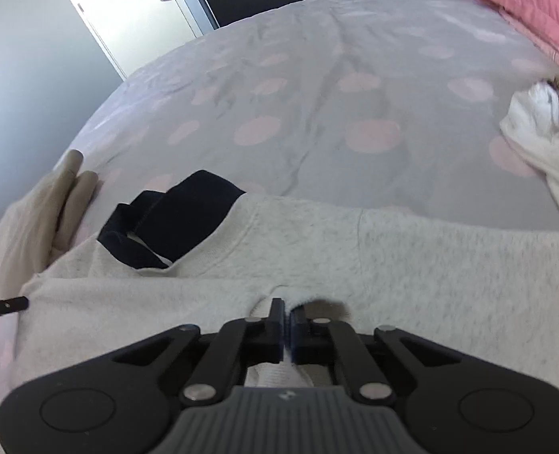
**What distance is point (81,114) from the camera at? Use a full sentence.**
From the look of it, point (81,114) is 183.9cm from the camera.

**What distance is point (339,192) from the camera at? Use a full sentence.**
From the look of it, point (339,192) is 30.9cm from the camera.

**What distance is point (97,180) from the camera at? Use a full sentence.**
From the look of it, point (97,180) is 53.1cm from the camera.

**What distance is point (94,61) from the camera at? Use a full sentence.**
From the look of it, point (94,61) is 192.7cm from the camera.

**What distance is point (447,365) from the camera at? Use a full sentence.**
From the look of it, point (447,365) is 6.5cm from the camera.

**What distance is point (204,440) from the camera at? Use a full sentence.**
From the look of it, point (204,440) is 4.2cm from the camera.

